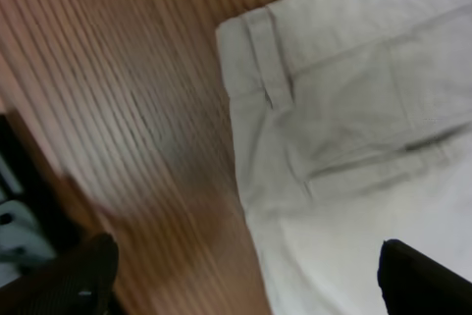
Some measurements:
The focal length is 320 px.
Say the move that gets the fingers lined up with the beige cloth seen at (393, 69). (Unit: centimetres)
right by 9 centimeters, up by 3 centimeters
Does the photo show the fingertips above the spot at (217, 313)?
yes
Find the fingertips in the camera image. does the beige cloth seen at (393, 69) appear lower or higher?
higher
